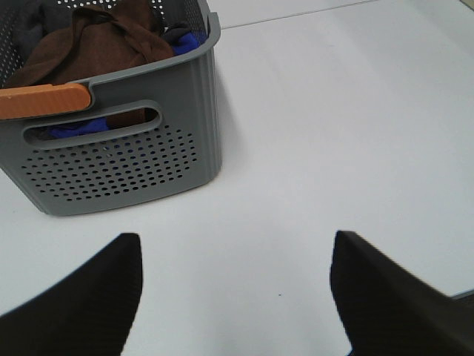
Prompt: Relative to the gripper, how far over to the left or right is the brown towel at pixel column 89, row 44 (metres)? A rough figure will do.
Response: 0.18 metres left

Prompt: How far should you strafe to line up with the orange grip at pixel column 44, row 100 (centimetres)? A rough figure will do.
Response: 15 centimetres left

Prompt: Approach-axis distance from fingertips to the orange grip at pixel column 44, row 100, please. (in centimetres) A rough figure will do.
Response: approx. 19 centimetres

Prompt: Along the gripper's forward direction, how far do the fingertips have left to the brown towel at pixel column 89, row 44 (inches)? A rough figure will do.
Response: approx. 15 inches

